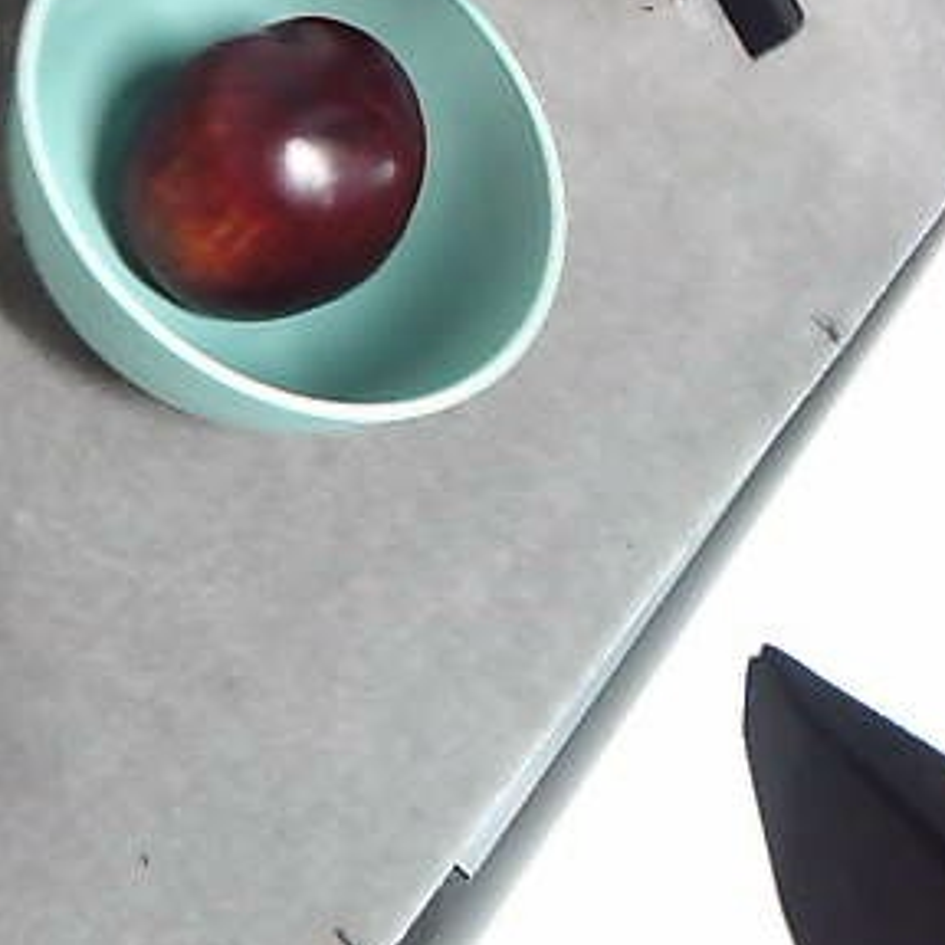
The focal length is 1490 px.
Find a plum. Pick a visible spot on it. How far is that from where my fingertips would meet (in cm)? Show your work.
Where the fingertips would meet: pixel (348, 695), depth ≈ 12.3 cm
Plum: pixel (273, 168), depth ≈ 29.6 cm
Ahead = object depth - fingertip depth = 29.6 - 12.3 = 17.3 cm
Right of the fingertips ≈ -1.3 cm
Down from the fingertips ≈ -6.3 cm
Straight-line distance = √(ahead² + right² + down²) = √(17.3² + (-1.3)² + (-6.3)²) = 18.5 cm
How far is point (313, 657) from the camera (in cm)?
31.7
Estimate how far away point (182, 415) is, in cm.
32.6
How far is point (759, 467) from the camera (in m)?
0.397
